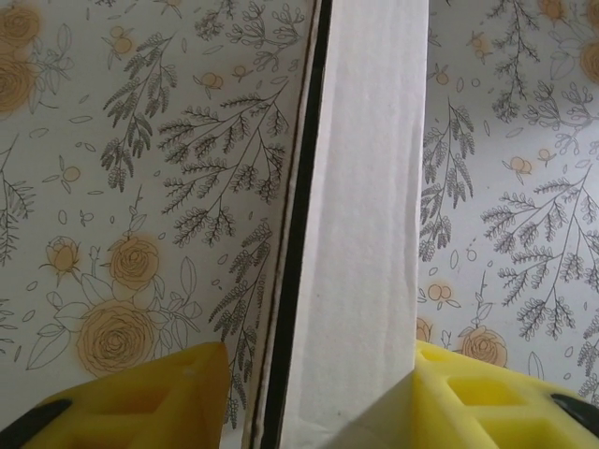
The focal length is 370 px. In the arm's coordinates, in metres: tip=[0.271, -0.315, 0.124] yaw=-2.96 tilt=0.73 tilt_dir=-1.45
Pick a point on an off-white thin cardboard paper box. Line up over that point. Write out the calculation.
Off-white thin cardboard paper box: at (354, 339)
Going straight down, the gripper lands at: (309, 358)
Offset right in the picture ~ 0.008 m
Offset up in the picture ~ 0.006 m
Picture right, in the arm's axes = (cos(yaw), sin(yaw)) = (cos(-2.96), sin(-2.96)) = (-0.984, -0.181)
Picture up, in the arm's axes = (-sin(yaw), cos(yaw)) = (0.181, -0.984)
Move = offset right * picture right + offset up * picture up = 0.008 * (-0.984, -0.181) + 0.006 * (0.181, -0.984) = (-0.007, -0.007) m
Target = tip + move = (0.271, -0.315) + (-0.007, -0.007) = (0.264, -0.322) m
Distance to move = sqrt((-0.007)**2 + (-0.007)**2) = 0.010 m
Already lined up (within 0.02 m)? 0.010 < 0.02, so yes
